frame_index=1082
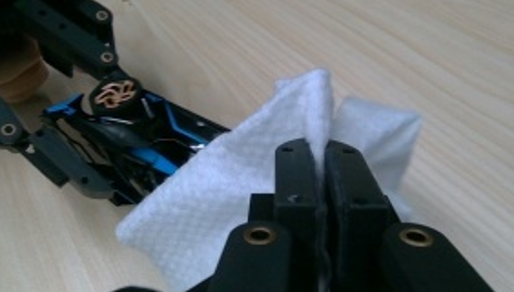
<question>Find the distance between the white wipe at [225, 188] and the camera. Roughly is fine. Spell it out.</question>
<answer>twelve centimetres</answer>
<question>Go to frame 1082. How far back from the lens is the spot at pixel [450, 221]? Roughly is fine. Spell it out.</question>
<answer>seventeen centimetres</answer>
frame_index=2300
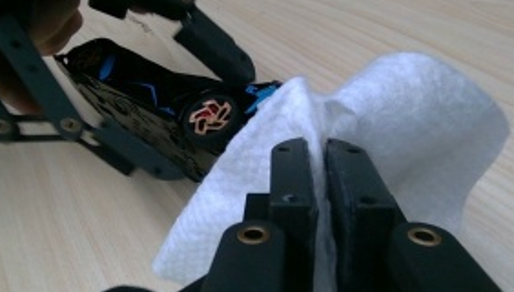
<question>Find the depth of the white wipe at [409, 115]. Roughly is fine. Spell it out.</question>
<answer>eleven centimetres</answer>
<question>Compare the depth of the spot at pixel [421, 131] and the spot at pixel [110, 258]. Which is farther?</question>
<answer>the spot at pixel [110, 258]</answer>
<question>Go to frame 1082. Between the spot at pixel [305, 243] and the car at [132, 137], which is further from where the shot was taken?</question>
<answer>the car at [132, 137]</answer>
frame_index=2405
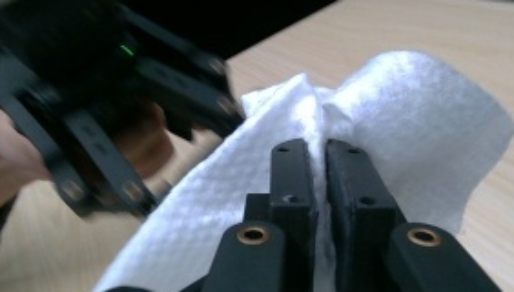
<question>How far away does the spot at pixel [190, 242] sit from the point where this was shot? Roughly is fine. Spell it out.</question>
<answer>ten centimetres</answer>
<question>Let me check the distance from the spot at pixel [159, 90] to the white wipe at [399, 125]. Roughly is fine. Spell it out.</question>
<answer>eleven centimetres</answer>
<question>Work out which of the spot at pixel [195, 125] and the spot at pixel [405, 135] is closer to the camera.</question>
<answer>the spot at pixel [405, 135]</answer>
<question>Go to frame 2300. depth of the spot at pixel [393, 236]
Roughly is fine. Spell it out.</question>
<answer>seven centimetres</answer>
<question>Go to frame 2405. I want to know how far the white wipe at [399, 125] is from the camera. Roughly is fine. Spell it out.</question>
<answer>eleven centimetres</answer>
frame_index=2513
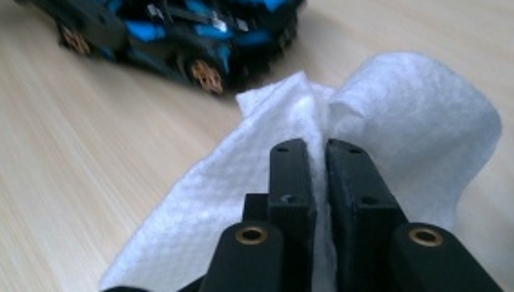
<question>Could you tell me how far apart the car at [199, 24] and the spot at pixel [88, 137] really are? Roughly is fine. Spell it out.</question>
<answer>eight centimetres</answer>
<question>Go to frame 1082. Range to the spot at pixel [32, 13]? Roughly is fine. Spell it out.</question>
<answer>eighteen centimetres</answer>
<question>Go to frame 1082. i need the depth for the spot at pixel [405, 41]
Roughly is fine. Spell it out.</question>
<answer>twenty-five centimetres</answer>
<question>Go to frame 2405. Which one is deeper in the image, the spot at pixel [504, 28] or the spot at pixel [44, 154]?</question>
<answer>the spot at pixel [504, 28]</answer>
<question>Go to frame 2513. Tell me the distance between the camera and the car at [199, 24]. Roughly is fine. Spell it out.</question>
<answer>nineteen centimetres</answer>
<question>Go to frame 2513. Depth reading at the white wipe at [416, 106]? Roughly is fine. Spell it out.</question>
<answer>eleven centimetres</answer>
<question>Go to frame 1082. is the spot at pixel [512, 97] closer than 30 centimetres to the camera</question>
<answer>yes</answer>
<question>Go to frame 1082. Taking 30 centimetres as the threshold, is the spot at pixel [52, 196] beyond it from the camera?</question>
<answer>no</answer>
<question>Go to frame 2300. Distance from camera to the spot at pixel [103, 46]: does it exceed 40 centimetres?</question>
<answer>no</answer>
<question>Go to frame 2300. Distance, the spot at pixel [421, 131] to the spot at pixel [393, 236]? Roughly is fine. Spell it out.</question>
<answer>six centimetres</answer>
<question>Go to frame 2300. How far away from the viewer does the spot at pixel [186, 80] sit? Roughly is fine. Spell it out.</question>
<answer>sixteen centimetres</answer>
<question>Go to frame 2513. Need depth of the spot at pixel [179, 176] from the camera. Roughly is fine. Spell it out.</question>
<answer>eighteen centimetres</answer>
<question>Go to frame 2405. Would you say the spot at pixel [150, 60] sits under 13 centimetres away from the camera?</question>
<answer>no</answer>
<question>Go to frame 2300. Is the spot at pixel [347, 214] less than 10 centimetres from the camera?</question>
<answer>yes</answer>
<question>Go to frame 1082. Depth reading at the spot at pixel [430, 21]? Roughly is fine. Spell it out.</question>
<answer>twenty-five centimetres</answer>
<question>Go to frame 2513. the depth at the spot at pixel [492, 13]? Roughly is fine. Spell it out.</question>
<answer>nineteen centimetres</answer>
